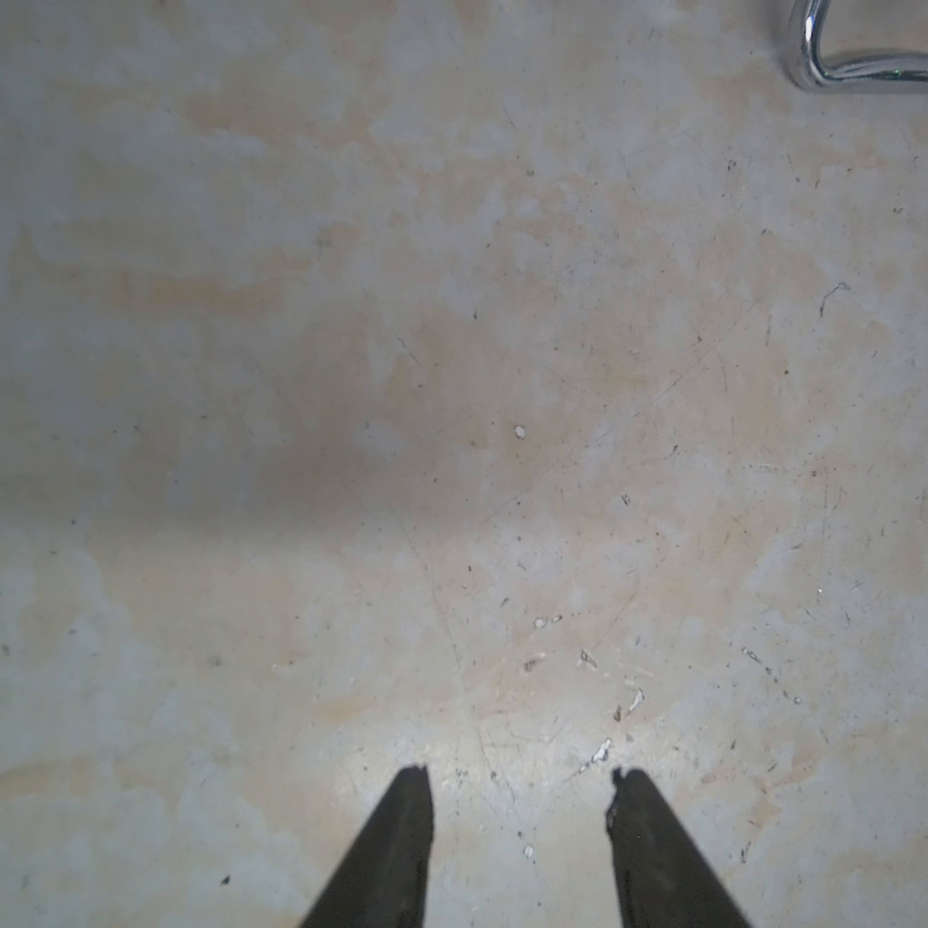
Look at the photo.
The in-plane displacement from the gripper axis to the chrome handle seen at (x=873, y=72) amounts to 14 centimetres right and 12 centimetres up.
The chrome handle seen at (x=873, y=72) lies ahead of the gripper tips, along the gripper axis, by 17 centimetres.
